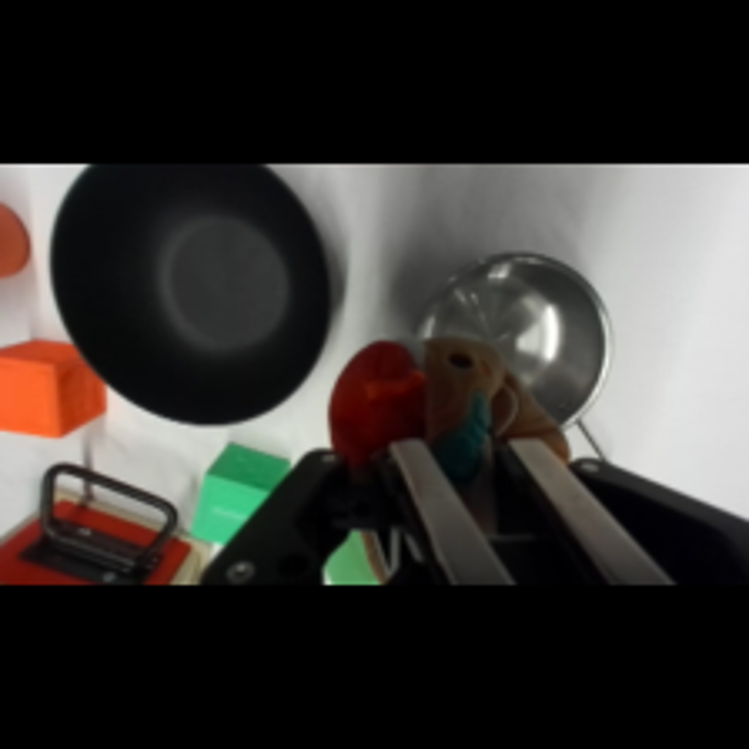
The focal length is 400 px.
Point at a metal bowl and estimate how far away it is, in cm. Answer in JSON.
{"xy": [550, 326], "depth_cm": 28.7}
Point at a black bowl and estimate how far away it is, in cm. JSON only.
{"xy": [198, 292], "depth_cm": 30.3}
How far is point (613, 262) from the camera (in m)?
0.29
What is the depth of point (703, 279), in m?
0.29
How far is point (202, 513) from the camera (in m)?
0.30
